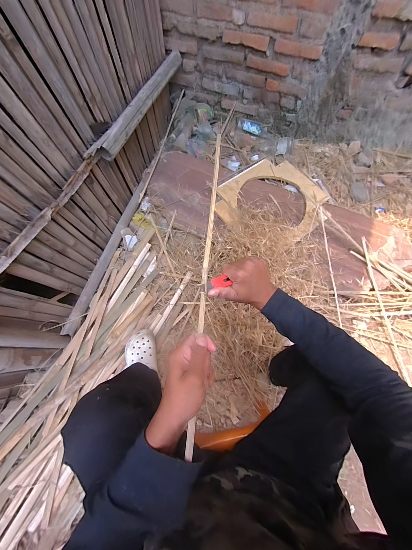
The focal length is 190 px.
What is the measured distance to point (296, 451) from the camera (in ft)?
1.305

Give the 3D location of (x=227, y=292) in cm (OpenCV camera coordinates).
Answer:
(3.8, 3.1, 33.8)

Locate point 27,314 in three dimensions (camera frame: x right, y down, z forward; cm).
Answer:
(-55.7, 12.4, 60.5)

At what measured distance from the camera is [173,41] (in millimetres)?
946

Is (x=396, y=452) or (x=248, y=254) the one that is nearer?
(x=396, y=452)

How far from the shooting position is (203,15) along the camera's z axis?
847 mm

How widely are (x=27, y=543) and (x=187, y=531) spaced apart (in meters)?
0.717

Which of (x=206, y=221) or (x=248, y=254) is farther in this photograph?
(x=206, y=221)

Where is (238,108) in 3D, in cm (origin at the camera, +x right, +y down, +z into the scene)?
(18.3, -94.5, 110.3)

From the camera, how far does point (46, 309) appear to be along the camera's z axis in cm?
65.6

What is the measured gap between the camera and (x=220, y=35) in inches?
34.75

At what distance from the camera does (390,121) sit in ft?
3.217

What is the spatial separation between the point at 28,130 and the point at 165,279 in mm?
588

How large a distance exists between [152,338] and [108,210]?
1.881 ft

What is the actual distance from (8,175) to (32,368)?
56.0 cm

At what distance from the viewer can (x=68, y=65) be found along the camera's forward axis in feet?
1.757

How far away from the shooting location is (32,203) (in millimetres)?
546

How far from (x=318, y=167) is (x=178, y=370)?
3.981ft

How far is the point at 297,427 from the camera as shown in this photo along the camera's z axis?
0.412 m

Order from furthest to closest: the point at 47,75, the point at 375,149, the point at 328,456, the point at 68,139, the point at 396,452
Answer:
the point at 375,149, the point at 68,139, the point at 47,75, the point at 328,456, the point at 396,452

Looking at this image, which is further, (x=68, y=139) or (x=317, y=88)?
(x=317, y=88)

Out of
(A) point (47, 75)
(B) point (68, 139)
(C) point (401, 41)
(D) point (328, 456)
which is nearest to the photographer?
(D) point (328, 456)

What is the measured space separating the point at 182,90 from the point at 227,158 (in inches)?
18.05
